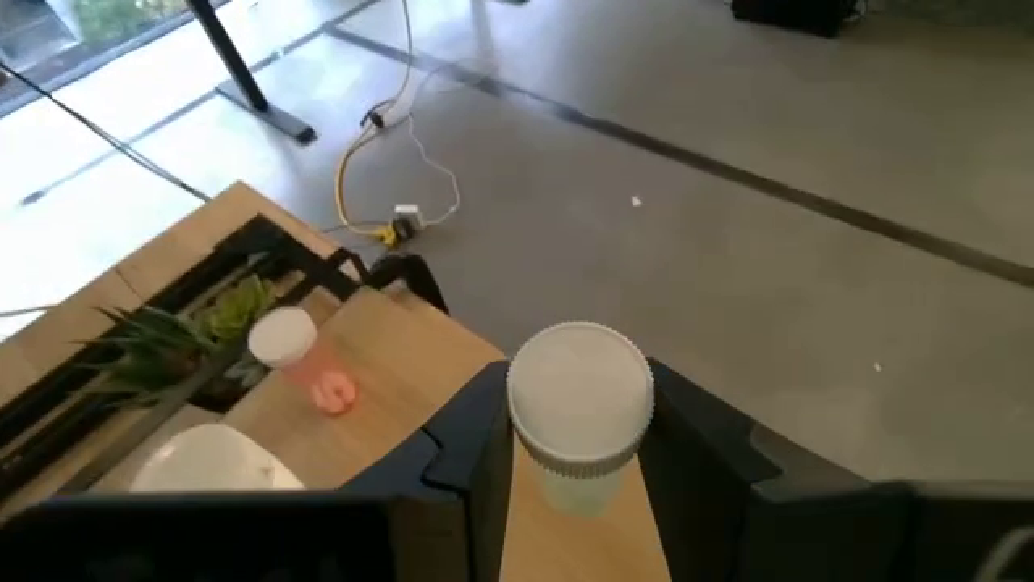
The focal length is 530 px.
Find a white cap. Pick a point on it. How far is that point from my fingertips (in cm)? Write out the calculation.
Where the fingertips would meet: pixel (577, 380), depth ≈ 10.9 cm
White cap: pixel (579, 400), depth ≈ 8.9 cm
Forward = object depth − fingertip depth = 8.9 − 10.9 = -2.0 cm
Right of the fingertips ≈ -0.2 cm
Down from the fingertips ≈ 0.0 cm
Straight-line distance = √(forward² + right² + down²) = √((-2.0)² + (-0.2)² + 0.0²) = 2.0 cm
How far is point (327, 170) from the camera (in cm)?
202.3
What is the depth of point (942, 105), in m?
1.836
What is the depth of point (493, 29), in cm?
256.4
